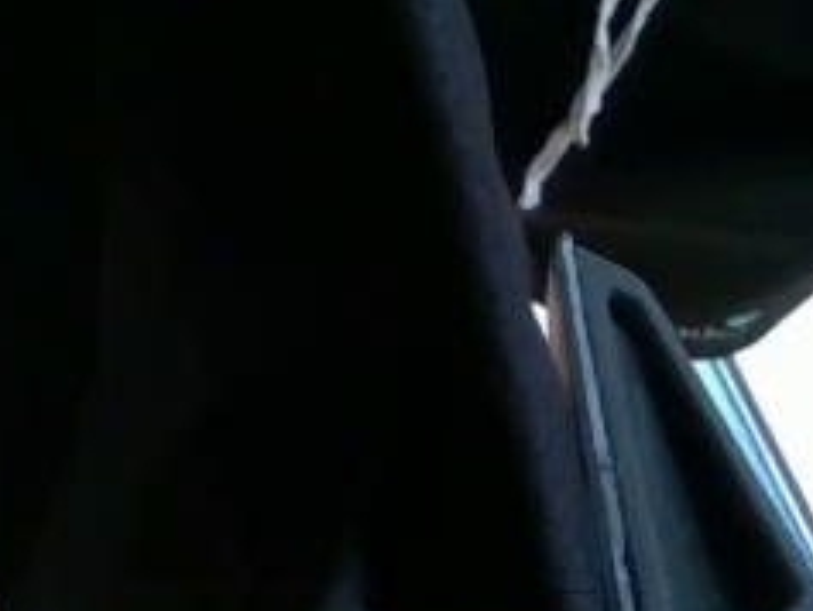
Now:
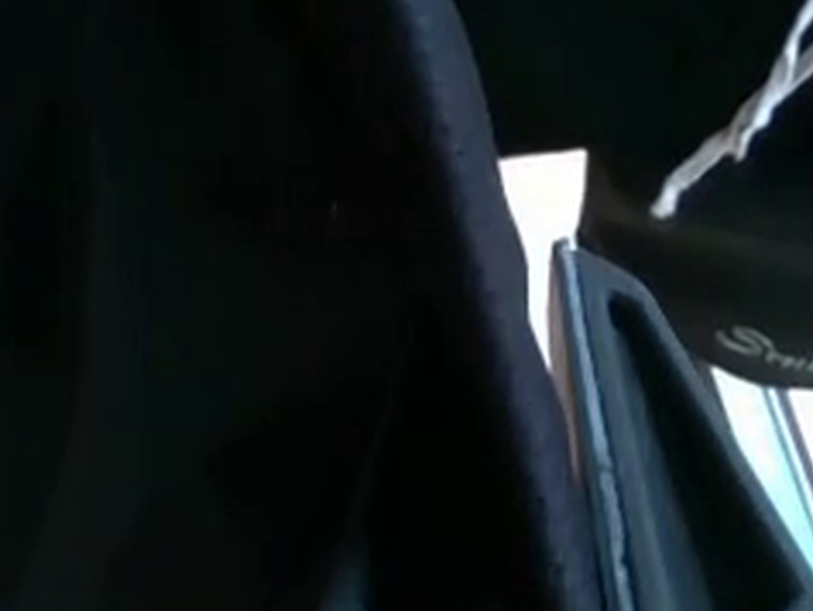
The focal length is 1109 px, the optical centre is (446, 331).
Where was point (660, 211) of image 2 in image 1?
[527, 203]
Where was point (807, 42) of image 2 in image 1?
[616, 31]
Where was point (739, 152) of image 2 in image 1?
[582, 139]
